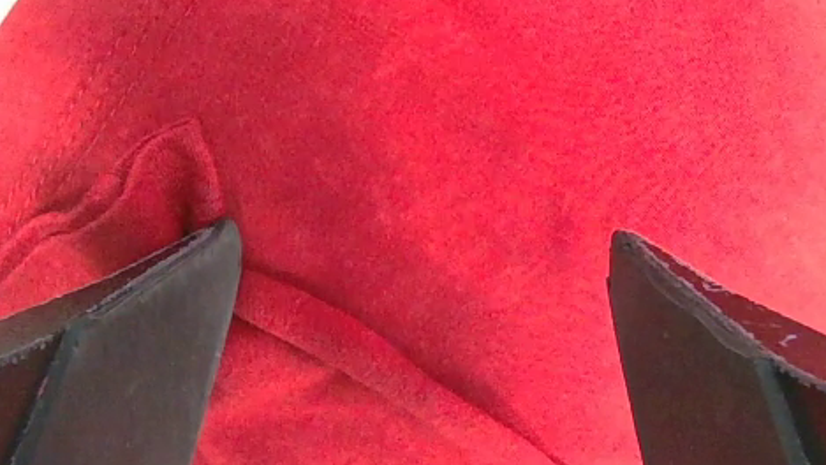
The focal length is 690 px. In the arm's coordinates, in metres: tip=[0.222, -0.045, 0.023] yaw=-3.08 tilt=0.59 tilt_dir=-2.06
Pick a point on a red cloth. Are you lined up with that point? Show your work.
Red cloth: pixel (448, 7)
Spot straight below the gripper: (408, 222)
Offset right in the image ≈ 0.011 m
Offset up in the image ≈ 0.047 m
Image right, in the arm's axes = (cos(yaw), sin(yaw)) = (cos(-3.08), sin(-3.08)) = (-0.998, -0.062)
Image up, in the arm's axes = (-sin(yaw), cos(yaw)) = (0.062, -0.998)
Move = offset right · image right + offset up · image up = 0.011 · (-0.998, -0.062) + 0.047 · (0.062, -0.998) = (-0.008, -0.048) m
Goal = tip + move = (0.222, -0.045) + (-0.008, -0.048) = (0.214, -0.093) m
Distance to move = √((-0.008)² + (-0.048)²) = 0.049 m
Lined up (within 0.02 m)? 0.049 ≥ 0.02, so no
